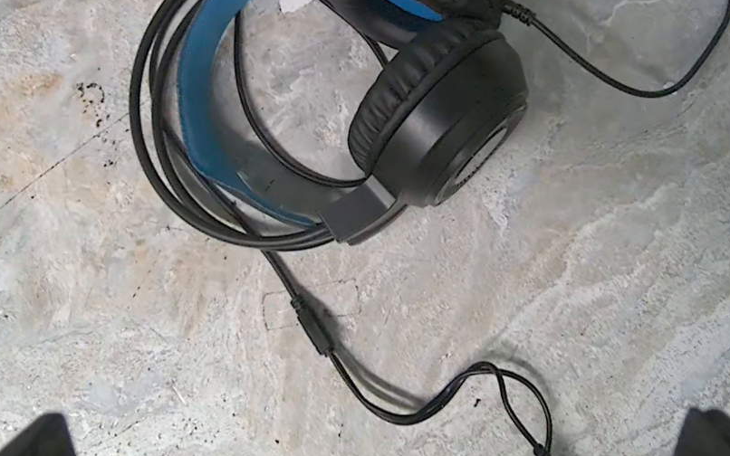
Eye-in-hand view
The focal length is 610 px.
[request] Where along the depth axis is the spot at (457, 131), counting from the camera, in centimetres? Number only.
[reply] 28
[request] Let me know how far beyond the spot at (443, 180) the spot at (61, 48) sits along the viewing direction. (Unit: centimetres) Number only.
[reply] 9
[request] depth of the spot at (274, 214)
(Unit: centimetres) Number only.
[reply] 33
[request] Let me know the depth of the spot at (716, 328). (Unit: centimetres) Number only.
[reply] 36
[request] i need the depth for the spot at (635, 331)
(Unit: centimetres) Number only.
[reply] 36
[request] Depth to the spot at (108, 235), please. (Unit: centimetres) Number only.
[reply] 37
